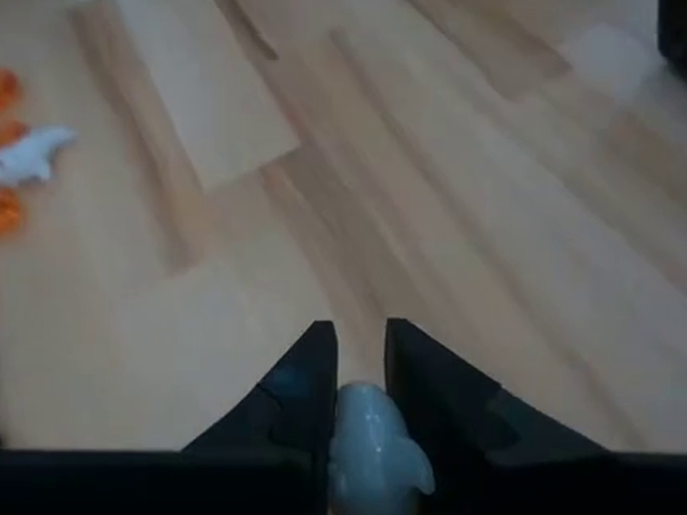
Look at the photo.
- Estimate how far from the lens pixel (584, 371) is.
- 14.2cm
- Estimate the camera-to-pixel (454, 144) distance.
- 18.5cm
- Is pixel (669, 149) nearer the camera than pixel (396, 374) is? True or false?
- false
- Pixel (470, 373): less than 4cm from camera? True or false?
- false
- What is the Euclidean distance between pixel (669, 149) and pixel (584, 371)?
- 7.8cm
